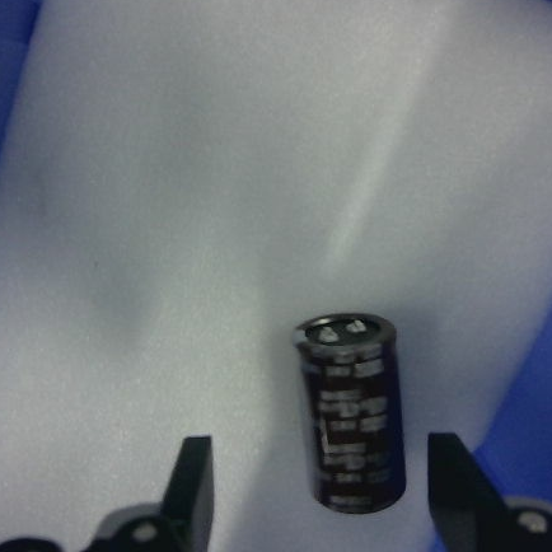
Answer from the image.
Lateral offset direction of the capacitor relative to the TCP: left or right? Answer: Right for the capacitor.
